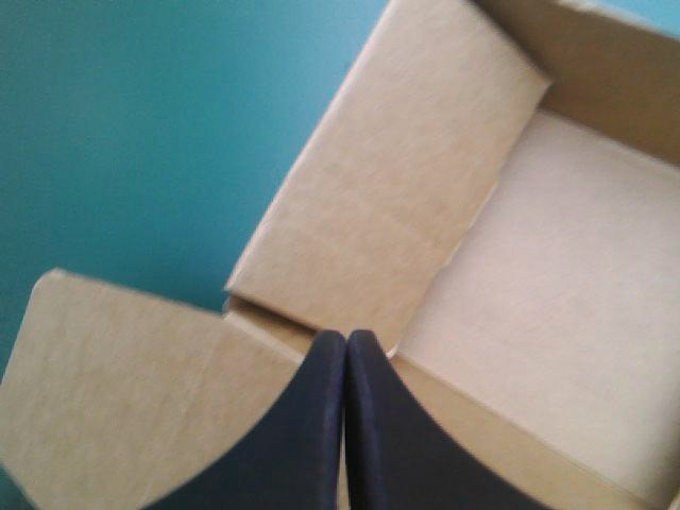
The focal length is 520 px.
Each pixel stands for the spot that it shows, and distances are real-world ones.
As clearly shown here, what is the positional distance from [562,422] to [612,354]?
0.047 m

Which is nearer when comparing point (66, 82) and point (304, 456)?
point (304, 456)

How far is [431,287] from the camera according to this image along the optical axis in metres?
0.319

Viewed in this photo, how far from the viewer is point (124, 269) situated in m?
0.355

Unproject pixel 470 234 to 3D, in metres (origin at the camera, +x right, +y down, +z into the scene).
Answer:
(0.080, 0.002, 0.322)

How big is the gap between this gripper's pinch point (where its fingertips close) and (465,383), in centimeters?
20.5

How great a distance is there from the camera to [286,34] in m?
0.371

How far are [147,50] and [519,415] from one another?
34.9 cm

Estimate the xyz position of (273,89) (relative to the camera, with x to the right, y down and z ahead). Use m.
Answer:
(-0.045, -0.097, 0.364)

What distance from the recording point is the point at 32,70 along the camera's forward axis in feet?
1.313

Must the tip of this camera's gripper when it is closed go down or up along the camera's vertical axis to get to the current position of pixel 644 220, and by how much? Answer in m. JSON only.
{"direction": "up", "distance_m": 0.038}

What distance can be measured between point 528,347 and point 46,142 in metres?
0.357

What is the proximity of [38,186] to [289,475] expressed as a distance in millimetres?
381

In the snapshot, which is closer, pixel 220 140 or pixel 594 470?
pixel 594 470

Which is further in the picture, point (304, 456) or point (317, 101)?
point (317, 101)

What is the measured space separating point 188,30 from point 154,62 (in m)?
0.034

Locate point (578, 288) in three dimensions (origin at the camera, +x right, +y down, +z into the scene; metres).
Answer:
(0.139, 0.034, 0.306)

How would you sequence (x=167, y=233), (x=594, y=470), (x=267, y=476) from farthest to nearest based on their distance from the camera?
(x=167, y=233) → (x=594, y=470) → (x=267, y=476)

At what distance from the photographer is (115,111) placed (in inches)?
15.01

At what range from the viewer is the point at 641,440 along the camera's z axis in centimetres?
28.5

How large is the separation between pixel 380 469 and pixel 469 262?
0.857ft

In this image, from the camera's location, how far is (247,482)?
0.209ft

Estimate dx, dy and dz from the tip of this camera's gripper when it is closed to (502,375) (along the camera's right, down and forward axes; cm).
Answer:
(9.2, 5.1, 18.1)

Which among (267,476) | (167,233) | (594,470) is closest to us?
(267,476)

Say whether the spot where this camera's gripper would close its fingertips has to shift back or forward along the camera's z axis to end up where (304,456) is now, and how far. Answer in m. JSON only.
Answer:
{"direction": "back", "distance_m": 0.051}

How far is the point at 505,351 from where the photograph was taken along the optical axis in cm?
30.6

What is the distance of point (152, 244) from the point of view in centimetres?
35.6
